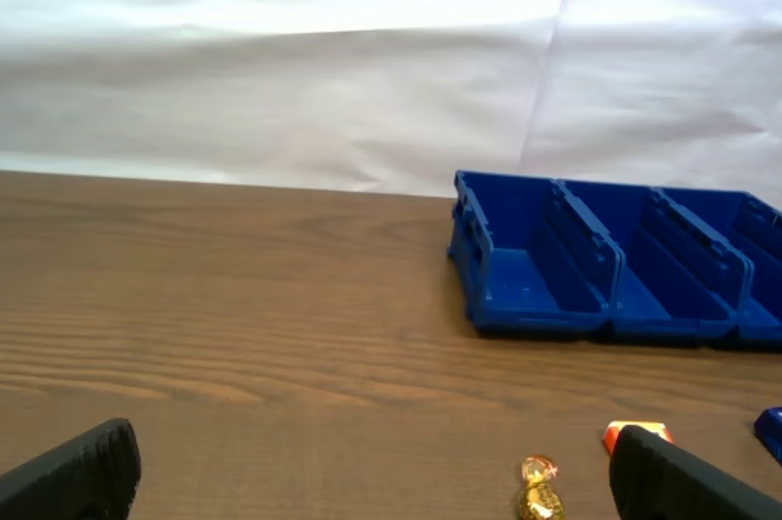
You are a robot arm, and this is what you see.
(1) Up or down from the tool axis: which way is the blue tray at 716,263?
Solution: down
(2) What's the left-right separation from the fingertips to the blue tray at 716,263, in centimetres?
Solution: right: 25.9 centimeters
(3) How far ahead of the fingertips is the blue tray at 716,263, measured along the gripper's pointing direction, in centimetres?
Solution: 29.3 centimeters
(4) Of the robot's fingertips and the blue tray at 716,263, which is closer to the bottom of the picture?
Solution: the robot's fingertips
